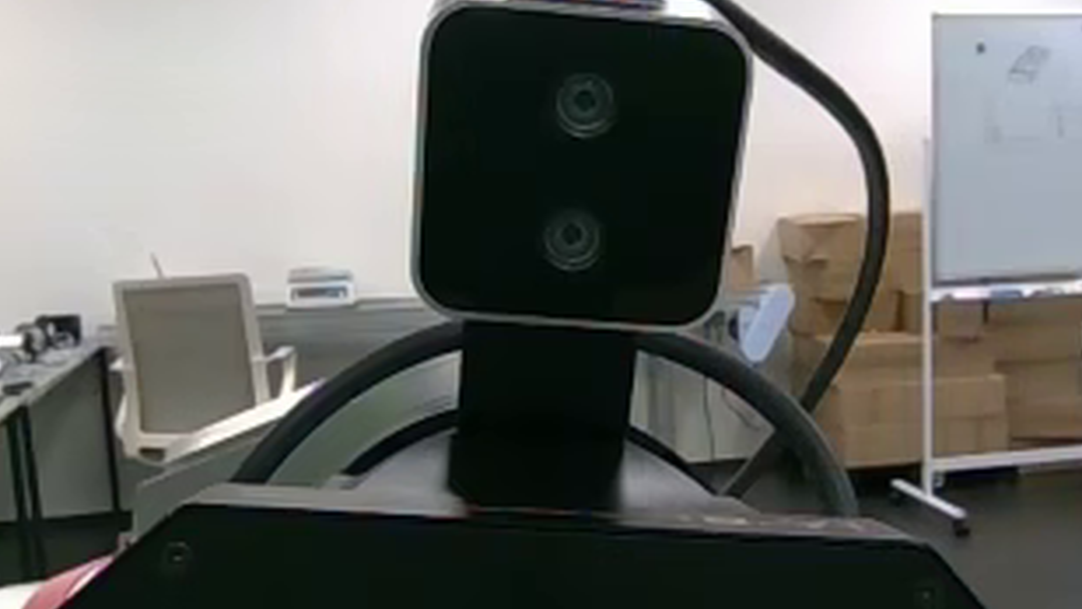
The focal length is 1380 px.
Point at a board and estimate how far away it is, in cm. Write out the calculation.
Location: (1031, 141)
Opposite edges: (1048, 16), (1055, 274)
Size in pixels = √((1055 - 1048)² + (274 - 16)²) = 258 px
Real size ≈ 92.6 cm
Depth = focal length × real size / size in pixels = 1380 × 92.6 / 258 = 495.3 cm
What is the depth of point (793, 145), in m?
5.450
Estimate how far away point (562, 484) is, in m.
0.186
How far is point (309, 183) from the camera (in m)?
5.094
